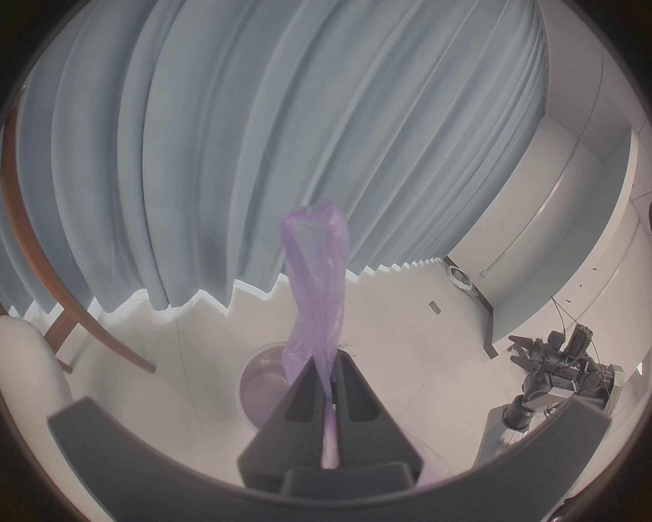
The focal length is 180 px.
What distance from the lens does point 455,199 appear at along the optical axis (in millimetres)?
1072

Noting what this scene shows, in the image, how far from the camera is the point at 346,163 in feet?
1.710

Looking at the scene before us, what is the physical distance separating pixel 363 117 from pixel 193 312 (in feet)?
2.866

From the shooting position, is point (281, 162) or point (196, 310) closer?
point (281, 162)

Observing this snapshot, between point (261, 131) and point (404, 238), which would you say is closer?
point (261, 131)

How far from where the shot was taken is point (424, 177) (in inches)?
27.83

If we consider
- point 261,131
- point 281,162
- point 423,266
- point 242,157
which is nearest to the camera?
point 242,157

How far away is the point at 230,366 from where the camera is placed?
0.481 metres

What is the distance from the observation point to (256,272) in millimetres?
665

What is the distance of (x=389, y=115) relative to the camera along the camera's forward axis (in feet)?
1.351

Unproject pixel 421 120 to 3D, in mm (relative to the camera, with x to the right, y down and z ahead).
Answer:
(350, -511, 480)

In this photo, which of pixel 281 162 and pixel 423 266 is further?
pixel 423 266

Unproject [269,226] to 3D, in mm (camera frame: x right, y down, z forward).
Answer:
(-177, -110, 540)

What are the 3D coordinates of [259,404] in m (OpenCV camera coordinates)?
(-0.200, 0.442, 0.427)

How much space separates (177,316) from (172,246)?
0.303 metres

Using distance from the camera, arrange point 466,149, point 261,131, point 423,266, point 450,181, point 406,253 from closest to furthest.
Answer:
point 261,131 < point 466,149 < point 450,181 < point 406,253 < point 423,266

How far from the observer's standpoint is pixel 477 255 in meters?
1.990

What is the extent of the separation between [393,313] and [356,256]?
1.382 ft

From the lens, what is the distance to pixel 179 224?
355 mm

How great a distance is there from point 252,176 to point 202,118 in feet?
0.637

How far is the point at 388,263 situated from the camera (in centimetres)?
131.7

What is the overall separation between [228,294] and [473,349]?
1770 mm

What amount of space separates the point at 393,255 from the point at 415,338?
0.606 meters
